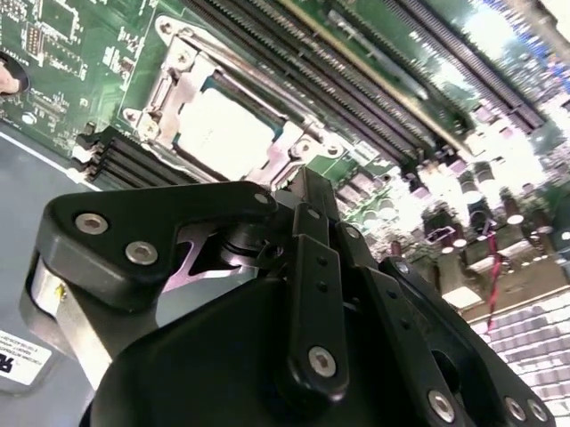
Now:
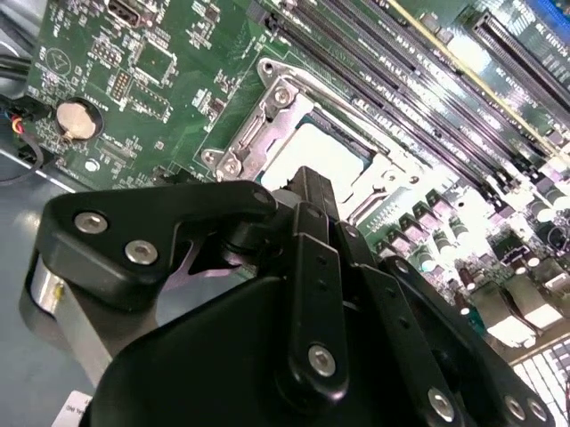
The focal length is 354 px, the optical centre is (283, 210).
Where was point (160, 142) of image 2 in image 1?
[84, 99]
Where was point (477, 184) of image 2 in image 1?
[397, 159]
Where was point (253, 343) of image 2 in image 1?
on the gripper
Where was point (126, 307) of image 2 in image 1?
on the gripper
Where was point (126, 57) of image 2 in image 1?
[30, 10]
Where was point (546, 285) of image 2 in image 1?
[471, 266]
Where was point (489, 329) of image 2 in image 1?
hidden
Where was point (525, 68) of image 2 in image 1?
[432, 36]
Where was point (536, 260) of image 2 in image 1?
[463, 241]
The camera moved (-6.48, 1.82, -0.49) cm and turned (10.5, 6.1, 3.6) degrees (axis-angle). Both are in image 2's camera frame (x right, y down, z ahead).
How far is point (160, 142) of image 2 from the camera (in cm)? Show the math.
In image 1: (84, 99)
Lens distortion: small
Without the rotation = (84, 99) rotated by (-10.5, -6.1, -3.6) degrees = (35, 176)
Disparity in x = 35 - 160 = -125 px
Pixels from centre = 35 - 283 = -248 px
Depth = (focal length · move right - pixels from centre · move ahead) / disparity = (354 · (-6.48) - (-248) · (-0.49)) / (-125) = (-2293.92 - 121.52) / (-125) = -2415.44 / (-125) = 19.3 cm
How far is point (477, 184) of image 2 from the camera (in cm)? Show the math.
In image 1: (397, 159)
Lens distortion: small
Without the rotation = (397, 159) rotated by (-10.5, -6.1, -3.6) degrees = (354, 219)
Disparity in x = 354 - 477 = -123 px
Pixels from centre = 354 - 283 = 71 px
Depth = (focal length · move right - pixels from centre · move ahead) / disparity = (354 · (-6.48) - 71 · (-0.49)) / (-123) = (-2293.92 - (-34.79)) / (-123) = -2259.13 / (-123) = 18.4 cm
